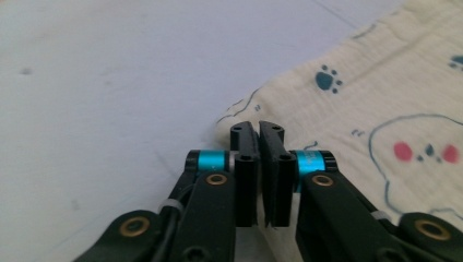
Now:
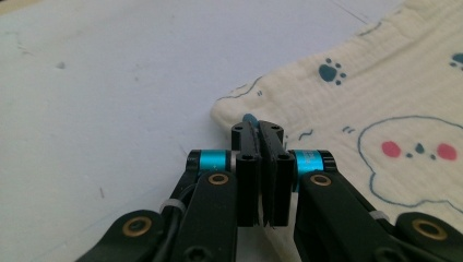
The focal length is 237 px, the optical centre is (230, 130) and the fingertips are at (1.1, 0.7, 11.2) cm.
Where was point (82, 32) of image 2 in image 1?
[47, 34]
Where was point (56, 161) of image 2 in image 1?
[25, 173]
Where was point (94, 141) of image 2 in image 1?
[65, 150]
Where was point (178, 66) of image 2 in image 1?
[153, 68]
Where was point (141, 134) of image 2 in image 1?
[116, 141]
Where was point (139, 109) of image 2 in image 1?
[112, 115]
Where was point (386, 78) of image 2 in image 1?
[382, 82]
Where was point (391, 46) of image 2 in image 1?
[385, 49]
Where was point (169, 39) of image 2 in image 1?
[142, 41]
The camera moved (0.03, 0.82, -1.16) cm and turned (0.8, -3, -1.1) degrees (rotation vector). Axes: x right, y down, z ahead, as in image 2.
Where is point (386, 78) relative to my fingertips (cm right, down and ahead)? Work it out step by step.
Same point in image 1: (382, 82)
Lens distortion: small
Corrected for the turn = (382, 82) rotated by (-0.8, 3, 1.1) degrees = (401, 87)
Shift in x = 401 - 386 = 15 px
Pixels from centre = 401 - 230 = 171 px
Depth = (focal length × move right - pixels from centre × move ahead) / shift = (237 × 0.03 - 171 × (-1.16)) / 15 = (7.11 - (-198.36)) / 15 = 205.47 / 15 = 13.7 cm
Right of the camera = (x - centre x) × depth / focal length = (386 - 230) × 13.7 / 237 = 9.0 cm
Down from the camera = (y - centre y) × depth / focal length = (78 - 130) × 13.7 / 237 = -3.0 cm
Offset = (right, down, depth) - fingertips = (9.0, -3.0, 13.7) - (1.1, 0.7, 11.2) = (7.9, -3.7, 2.5) cm
Between the fingers? no
